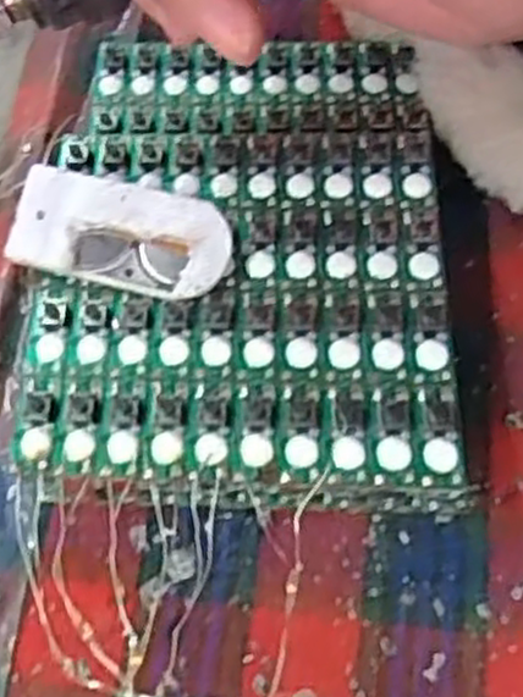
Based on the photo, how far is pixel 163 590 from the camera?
0.22m

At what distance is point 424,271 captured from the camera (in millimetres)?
213

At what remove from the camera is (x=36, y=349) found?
0.679ft

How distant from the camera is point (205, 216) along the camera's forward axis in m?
0.21

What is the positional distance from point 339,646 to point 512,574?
4.1 cm

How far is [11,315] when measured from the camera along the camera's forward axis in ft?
0.80

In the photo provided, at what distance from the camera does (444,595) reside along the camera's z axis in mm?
214

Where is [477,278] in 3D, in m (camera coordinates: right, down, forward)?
(0.057, -0.019, 0.244)

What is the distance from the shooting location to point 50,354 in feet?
0.68

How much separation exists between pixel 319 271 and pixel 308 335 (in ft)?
0.05

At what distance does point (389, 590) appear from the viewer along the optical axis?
21.6cm

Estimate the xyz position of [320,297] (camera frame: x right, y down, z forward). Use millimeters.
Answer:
(14, -12, 211)

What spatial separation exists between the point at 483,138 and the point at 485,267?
0.04m

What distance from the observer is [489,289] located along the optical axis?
0.24 meters

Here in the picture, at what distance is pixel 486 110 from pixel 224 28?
9.2 cm

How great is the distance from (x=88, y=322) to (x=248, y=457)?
0.05 meters

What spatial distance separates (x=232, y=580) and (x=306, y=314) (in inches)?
2.45

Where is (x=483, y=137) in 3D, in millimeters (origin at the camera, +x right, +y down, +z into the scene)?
(57, -54, 230)
